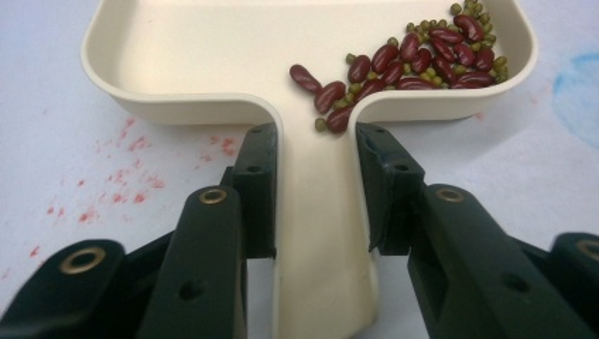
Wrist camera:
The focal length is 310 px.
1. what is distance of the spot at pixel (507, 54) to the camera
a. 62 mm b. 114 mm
b
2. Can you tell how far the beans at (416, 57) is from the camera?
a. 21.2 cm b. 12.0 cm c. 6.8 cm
b
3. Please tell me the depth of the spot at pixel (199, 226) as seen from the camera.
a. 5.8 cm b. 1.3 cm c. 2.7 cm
a
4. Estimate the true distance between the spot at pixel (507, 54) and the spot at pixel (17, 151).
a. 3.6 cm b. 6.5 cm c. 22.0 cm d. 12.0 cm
c
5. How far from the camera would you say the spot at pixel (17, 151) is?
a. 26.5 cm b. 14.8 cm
b
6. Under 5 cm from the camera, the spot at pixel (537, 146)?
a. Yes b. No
b
